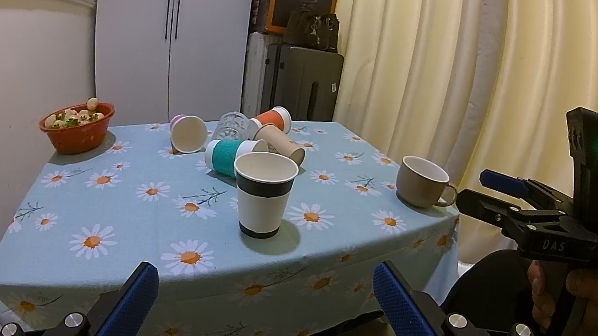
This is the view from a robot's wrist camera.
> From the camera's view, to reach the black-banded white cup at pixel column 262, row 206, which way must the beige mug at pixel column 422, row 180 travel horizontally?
left
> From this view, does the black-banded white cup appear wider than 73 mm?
no
